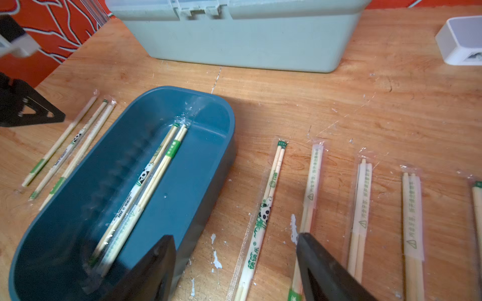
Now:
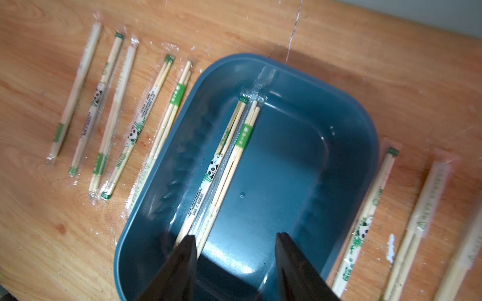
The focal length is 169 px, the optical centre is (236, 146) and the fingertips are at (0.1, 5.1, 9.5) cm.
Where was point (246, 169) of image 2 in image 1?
[172, 173]
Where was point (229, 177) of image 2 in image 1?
[156, 180]
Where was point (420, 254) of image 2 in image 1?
[321, 230]
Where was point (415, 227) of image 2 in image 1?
[307, 201]
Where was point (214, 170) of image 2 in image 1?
[144, 175]
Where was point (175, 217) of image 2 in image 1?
[102, 221]
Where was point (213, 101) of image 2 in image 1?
[150, 124]
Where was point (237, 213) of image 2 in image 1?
[159, 211]
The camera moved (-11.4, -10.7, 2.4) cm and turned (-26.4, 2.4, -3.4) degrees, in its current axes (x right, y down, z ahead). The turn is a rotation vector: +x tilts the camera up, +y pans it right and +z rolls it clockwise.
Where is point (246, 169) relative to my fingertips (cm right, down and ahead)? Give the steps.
In image 1: (172, 173)
Lens distortion: small
Without the rotation = (172, 173) rotated by (26.4, -2.4, 3.4) degrees = (162, 89)
Shift in x = 162 - 246 = -84 px
Pixels from centre = 162 - 236 = -74 px
Depth = (focal length * move right - pixels from centre * move ahead) / shift = (169 * (-11.4) - (-74) * 2.4) / (-84) = (-1926.6 - (-177.6)) / (-84) = -1749 / (-84) = 20.8 cm
Right of the camera ~ 1.3 cm
Down from the camera ~ 2.6 cm
From the fingertips = (right, down, depth) - fingertips = (1.3, 2.6, 20.8) - (0.1, 5.1, 9.5) = (1.2, -2.5, 11.3) cm
If I closed now, would that point be between the fingertips? no
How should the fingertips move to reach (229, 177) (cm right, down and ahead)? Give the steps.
In image 1: (156, 180)
Lens distortion: small
Without the rotation = (156, 180) rotated by (26.4, -2.4, 3.4) degrees = (146, 95)
Shift in x = 146 - 229 = -83 px
Pixels from centre = 146 - 236 = -90 px
Depth = (focal length * move right - pixels from centre * move ahead) / shift = (169 * (-11.4) - (-90) * 2.4) / (-83) = (-1926.6 - (-216)) / (-83) = -1710.6 / (-83) = 20.6 cm
Right of the camera ~ -0.8 cm
Down from the camera ~ 3.5 cm
From the fingertips = (right, down, depth) - fingertips = (-0.8, 3.5, 20.6) - (0.1, 5.1, 9.5) = (-0.9, -1.6, 11.1) cm
If I closed now, would that point be between the fingertips? no
